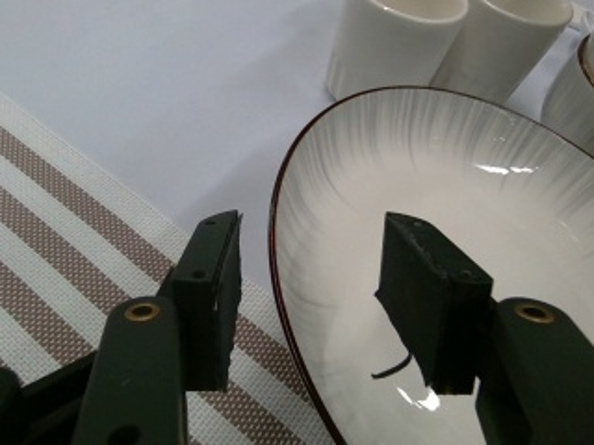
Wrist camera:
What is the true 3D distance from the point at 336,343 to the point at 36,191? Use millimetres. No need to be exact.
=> The distance is about 149 millimeters.
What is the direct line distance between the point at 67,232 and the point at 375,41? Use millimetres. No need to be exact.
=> About 173 millimeters.
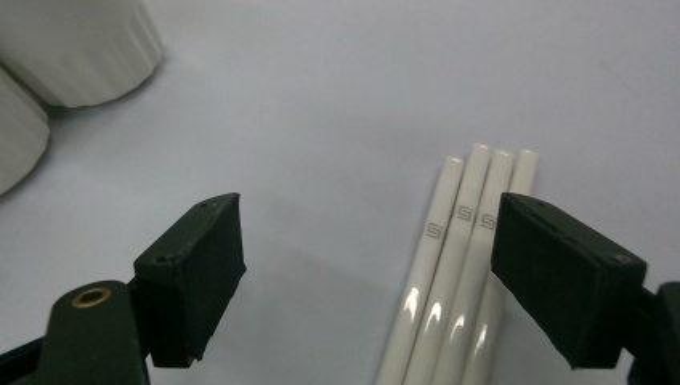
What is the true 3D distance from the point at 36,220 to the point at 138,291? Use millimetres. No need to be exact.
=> The distance is about 101 millimeters.
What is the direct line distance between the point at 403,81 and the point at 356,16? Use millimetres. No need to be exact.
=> About 54 millimeters.
